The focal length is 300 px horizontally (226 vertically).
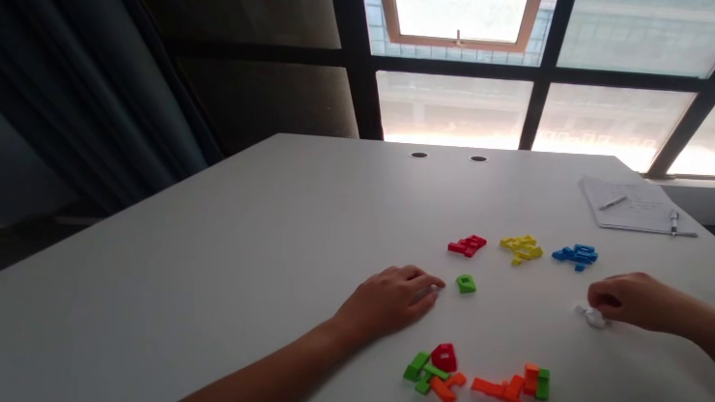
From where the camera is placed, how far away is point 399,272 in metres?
0.420

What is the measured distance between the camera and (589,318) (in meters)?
0.303

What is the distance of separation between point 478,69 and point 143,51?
128.3 cm

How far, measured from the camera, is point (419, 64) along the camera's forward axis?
1.448 meters

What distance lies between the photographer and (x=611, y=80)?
1.220m

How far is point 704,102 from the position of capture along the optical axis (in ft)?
3.556

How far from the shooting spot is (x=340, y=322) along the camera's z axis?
1.197 feet

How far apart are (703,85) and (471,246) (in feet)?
5.607

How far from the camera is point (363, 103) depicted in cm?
162.0

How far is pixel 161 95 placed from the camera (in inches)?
67.79

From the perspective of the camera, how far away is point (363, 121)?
1707mm

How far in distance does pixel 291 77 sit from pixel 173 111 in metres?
0.557

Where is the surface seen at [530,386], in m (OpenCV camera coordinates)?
(0.176, 0.269, 0.256)

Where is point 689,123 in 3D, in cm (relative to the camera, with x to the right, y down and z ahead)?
(163.6, -57.3, 116.5)

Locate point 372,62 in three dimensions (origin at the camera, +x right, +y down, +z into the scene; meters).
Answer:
(0.091, -0.782, 1.486)

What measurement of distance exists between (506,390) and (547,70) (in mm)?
1564
